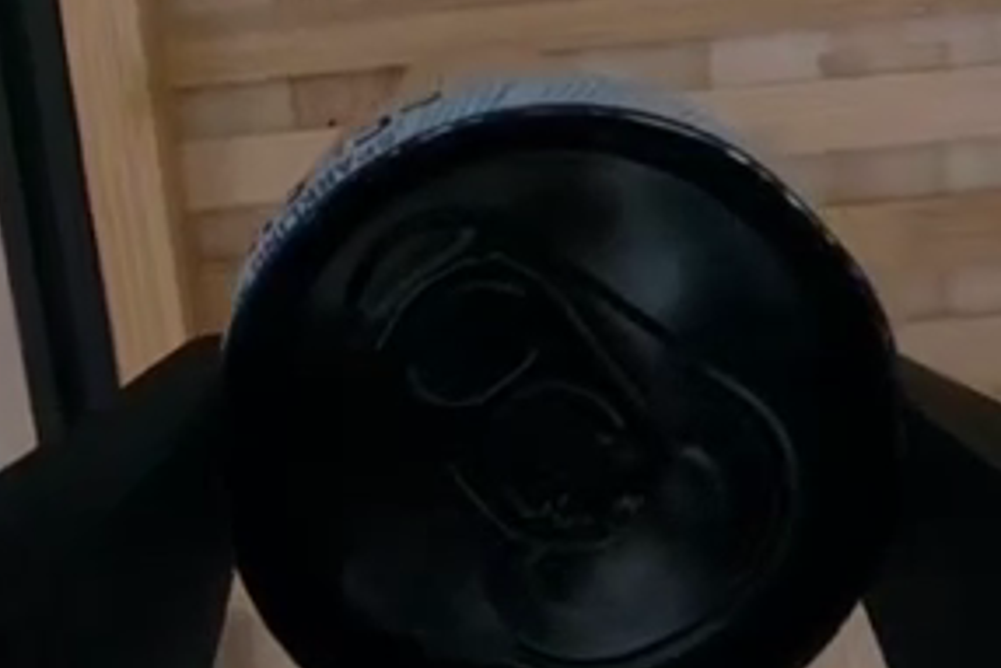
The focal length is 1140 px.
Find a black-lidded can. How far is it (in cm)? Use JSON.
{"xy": [561, 375], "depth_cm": 8.9}
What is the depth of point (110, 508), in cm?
6.9
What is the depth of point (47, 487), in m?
0.071
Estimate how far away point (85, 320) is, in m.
0.242
